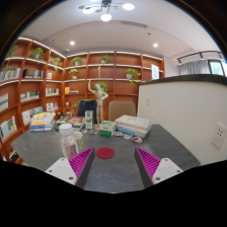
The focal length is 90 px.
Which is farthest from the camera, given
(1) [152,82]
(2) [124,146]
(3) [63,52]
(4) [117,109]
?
(3) [63,52]

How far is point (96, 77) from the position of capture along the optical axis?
2518mm

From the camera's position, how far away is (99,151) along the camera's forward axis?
392 millimetres

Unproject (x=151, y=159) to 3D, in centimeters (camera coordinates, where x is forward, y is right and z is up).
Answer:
(9.6, 4.9, -6.1)

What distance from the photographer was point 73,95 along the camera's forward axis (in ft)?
8.76

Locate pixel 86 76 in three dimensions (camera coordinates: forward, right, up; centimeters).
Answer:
(232.9, -79.5, 105.8)

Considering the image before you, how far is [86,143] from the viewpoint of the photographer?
458 mm

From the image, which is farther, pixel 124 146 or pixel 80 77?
pixel 80 77

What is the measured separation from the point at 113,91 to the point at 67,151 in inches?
100.17

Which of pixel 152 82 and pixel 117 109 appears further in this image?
pixel 117 109

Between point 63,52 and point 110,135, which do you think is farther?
point 63,52

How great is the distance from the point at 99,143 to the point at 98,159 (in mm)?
131

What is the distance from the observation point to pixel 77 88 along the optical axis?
2.60 meters

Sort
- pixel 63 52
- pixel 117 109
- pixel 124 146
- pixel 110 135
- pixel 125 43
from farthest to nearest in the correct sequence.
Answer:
pixel 63 52 → pixel 125 43 → pixel 117 109 → pixel 110 135 → pixel 124 146

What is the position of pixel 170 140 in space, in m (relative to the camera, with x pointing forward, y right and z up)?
(0.464, 0.365, -0.176)

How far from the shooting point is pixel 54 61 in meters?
1.74

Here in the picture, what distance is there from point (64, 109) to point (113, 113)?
85.65 inches

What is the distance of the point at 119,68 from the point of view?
2.45m

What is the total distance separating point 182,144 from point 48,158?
2.432 ft

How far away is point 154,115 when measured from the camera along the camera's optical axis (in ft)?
2.86

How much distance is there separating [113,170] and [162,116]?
62.5cm

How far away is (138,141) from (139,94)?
1119mm

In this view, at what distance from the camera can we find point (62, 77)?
242.4 centimetres
